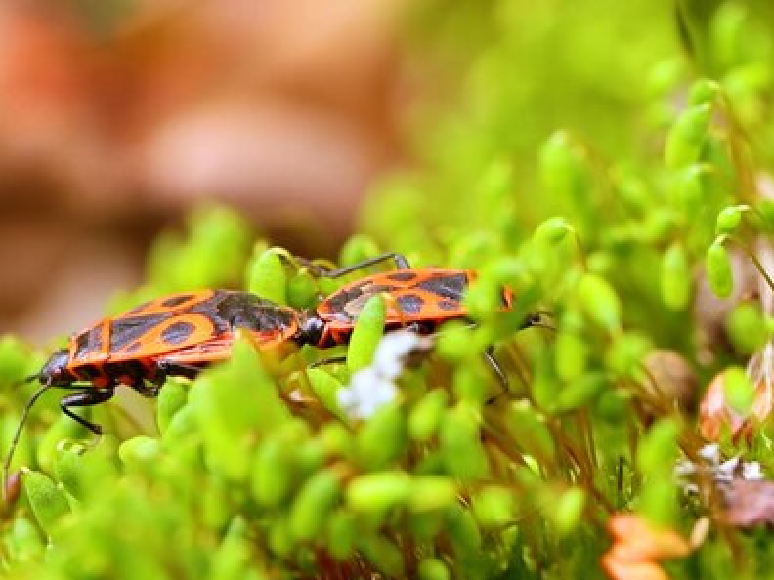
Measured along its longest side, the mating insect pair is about two centimetres.
